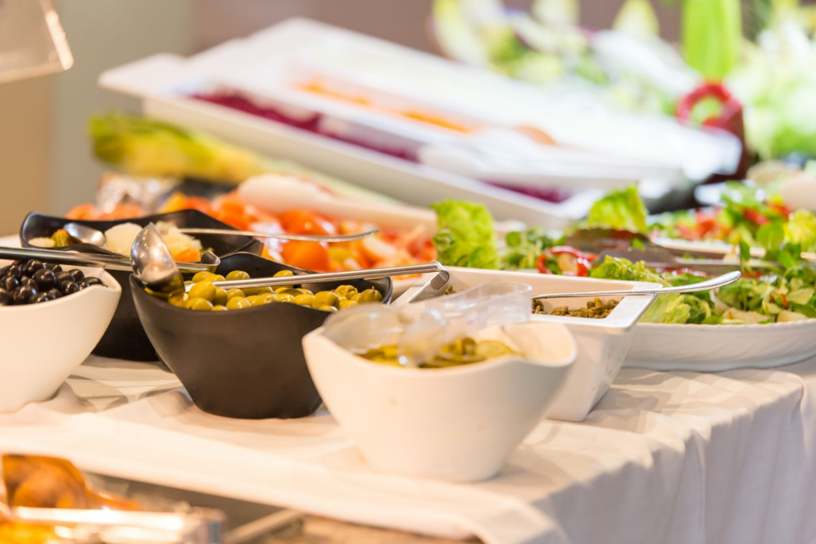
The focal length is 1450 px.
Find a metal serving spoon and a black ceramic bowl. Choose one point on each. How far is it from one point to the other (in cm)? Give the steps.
Metal serving spoon: pixel (172, 279), depth: about 99.0 cm
Black ceramic bowl: pixel (243, 346), depth: about 96.4 cm
Gap in the image plane: about 6.8 cm
Depth gap = 99.0 - 96.4 = 2.6 cm
Total distance = sqrt(gap in the image plane^2 + depth gap^2) = sqrt(6.8^2 + 2.6^2) = 7.3 cm
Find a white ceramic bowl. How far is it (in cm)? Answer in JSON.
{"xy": [443, 403], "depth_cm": 85.5}
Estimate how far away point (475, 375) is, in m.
0.847
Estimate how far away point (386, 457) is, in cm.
88.9
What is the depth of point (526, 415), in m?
0.878
